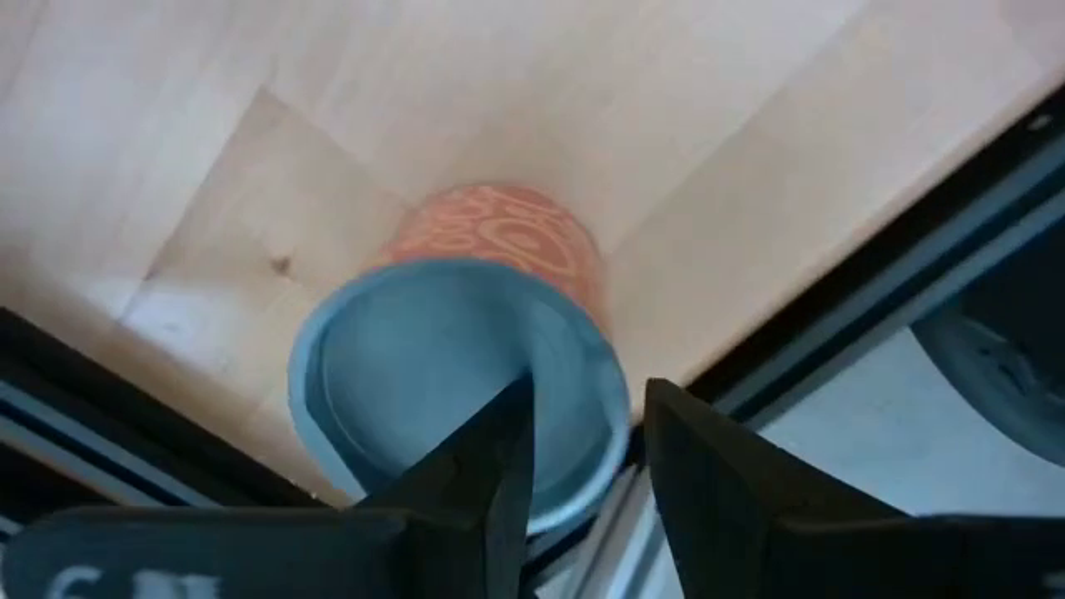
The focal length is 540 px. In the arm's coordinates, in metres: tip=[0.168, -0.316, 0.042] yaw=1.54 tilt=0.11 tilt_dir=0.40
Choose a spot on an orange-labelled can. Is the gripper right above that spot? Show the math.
Orange-labelled can: at (483, 316)
Where the gripper would land: (587, 398)
Error right in the image ~ -0.020 m
Error up in the image ~ 0.018 m
Image right, in the arm's axes = (cos(yaw), sin(yaw)) = (cos(1.54), sin(1.54)) = (0.031, 1.000)
Image up, in the arm's axes = (-sin(yaw), cos(yaw)) = (-1.000, 0.031)
Move = error right * image right + error up * image up = -0.020 * (0.031, 1.000) + 0.018 * (-1.000, 0.031) = (-0.019, -0.019) m
New position = tip + move = (0.168, -0.316) + (-0.019, -0.019) = (0.149, -0.335) m
Length of the move = sqrt((-0.019)**2 + (-0.019)**2) = 0.027 m
Lined up (within 0.02 m)? 0.027 >= 0.02, so no
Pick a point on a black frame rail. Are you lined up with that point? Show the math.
Black frame rail: at (832, 316)
Where the gripper would land: (587, 398)
Error right in the image ~ 0.077 m
Error up in the image ~ -0.006 m, ignoring height (the point only appears above the landing spot because of the viewpoint)
Image right, in the arm's axes = (cos(yaw), sin(yaw)) = (cos(1.54), sin(1.54)) = (0.031, 1.000)
Image up, in the arm's axes = (-sin(yaw), cos(yaw)) = (-1.000, 0.031)
Move = error right * image right + error up * image up = 0.077 * (0.031, 1.000) + (-0.006) * (-1.000, 0.031) = (0.008, 0.077) m
New position = tip + move = (0.168, -0.316) + (0.008, 0.077) = (0.176, -0.239) m
Length of the move = sqrt(0.008**2 + 0.077**2) = 0.077 m
Lined up (within 0.02 m)? 0.077 >= 0.02, so no
